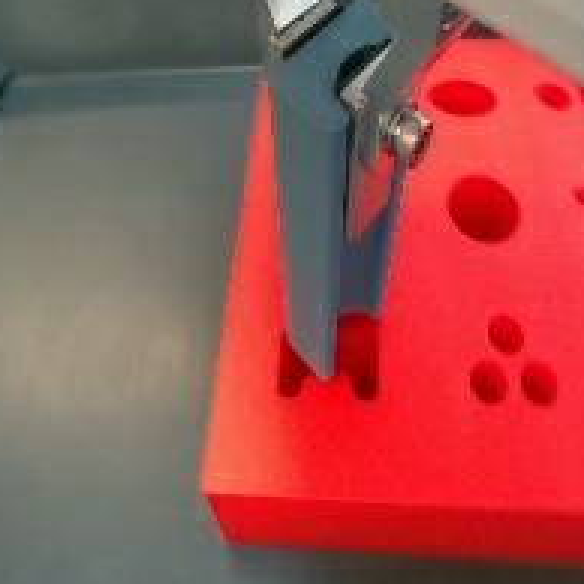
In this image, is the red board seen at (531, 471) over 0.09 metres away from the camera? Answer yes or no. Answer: Yes
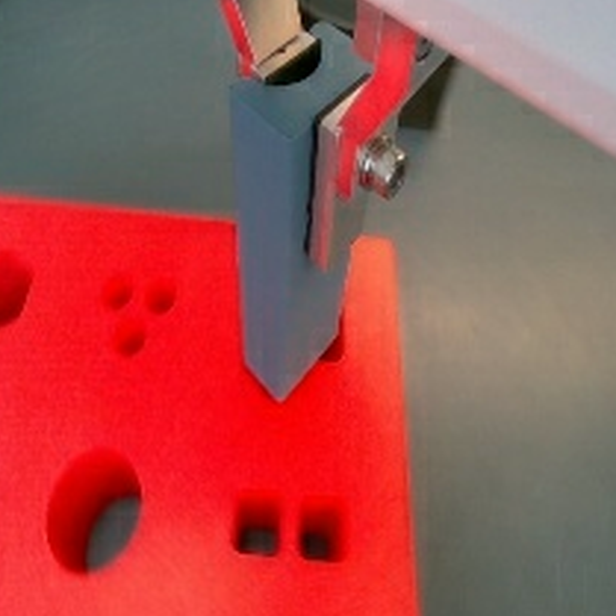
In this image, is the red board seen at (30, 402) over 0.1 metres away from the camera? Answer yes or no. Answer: Yes
